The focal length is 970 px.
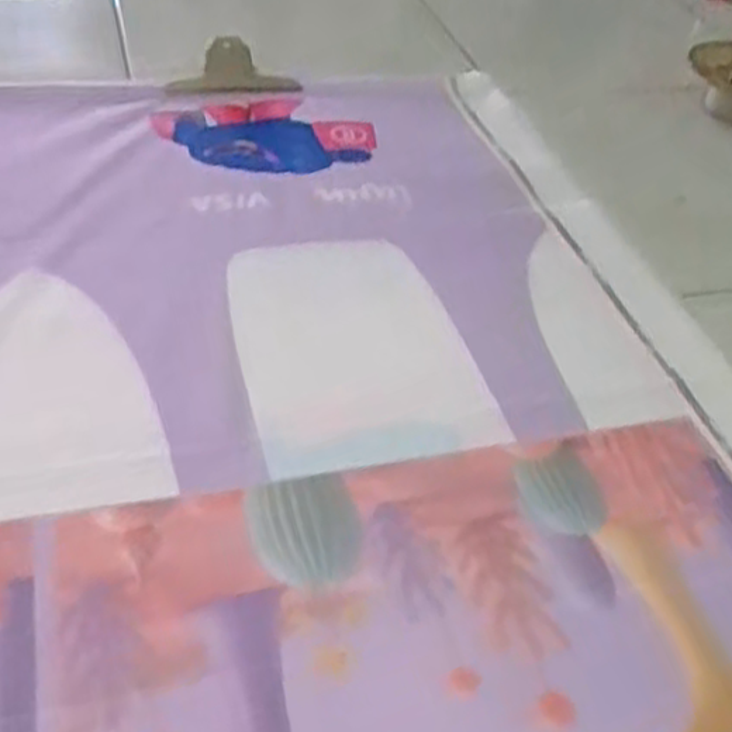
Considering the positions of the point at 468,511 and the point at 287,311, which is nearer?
the point at 468,511

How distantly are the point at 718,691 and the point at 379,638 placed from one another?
182 millimetres

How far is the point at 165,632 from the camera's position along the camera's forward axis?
1.694ft

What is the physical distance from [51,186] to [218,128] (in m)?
0.173

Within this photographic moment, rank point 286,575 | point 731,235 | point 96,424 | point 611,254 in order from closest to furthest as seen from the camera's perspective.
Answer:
point 286,575, point 96,424, point 611,254, point 731,235

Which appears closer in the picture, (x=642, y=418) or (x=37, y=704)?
(x=37, y=704)

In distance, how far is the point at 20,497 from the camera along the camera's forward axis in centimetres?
57.2

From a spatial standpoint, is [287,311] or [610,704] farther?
[287,311]

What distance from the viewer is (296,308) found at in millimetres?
704

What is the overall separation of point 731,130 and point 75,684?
2.873 feet

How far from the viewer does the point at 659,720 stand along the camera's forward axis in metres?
0.488

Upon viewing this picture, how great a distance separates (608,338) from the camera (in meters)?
0.722

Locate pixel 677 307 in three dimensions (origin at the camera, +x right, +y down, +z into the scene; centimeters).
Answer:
(25.4, -4.8, 77.4)

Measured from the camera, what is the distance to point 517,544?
56.9cm

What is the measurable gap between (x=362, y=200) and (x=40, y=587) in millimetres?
466

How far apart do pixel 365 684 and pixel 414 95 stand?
713 millimetres

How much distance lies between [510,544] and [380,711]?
0.436 feet

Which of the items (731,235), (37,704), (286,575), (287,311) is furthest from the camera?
(731,235)

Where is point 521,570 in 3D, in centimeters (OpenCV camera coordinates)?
(9.0, 11.9, 55.6)

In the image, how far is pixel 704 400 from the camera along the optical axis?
2.262 feet

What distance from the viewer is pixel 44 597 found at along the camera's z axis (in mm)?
521

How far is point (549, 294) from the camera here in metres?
0.771

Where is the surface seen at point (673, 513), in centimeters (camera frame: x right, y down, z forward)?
(19.3, 9.2, 59.5)
